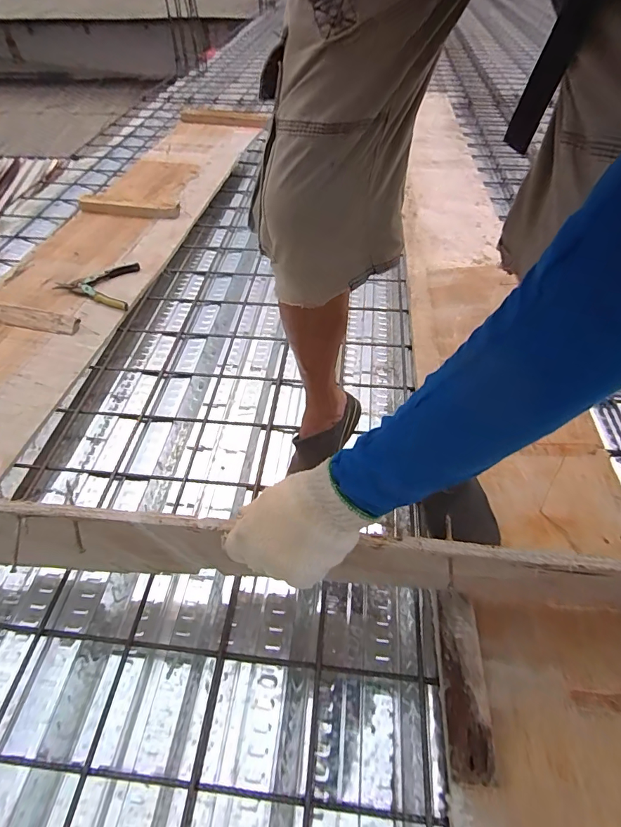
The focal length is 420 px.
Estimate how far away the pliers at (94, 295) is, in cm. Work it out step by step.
Edges: (54, 289), (139, 264)
Physical span parallel to the image plane ≈ 25.1 cm
Apparent span = √((139 − 54)² + (289 − 264)²) = 89 px
Distance = focal length × physical span ÷ apparent span = 420 × 25.1 ÷ 89 = 118.4 cm
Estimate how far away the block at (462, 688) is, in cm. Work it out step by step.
Edges: (457, 592), (474, 784)
Physical span parallel to the image plane ≈ 26.9 cm
Apparent span = √((474 − 457)² + (784 − 592)²) = 193 px
Distance = focal length × physical span ÷ apparent span = 420 × 26.9 ÷ 193 = 58.5 cm
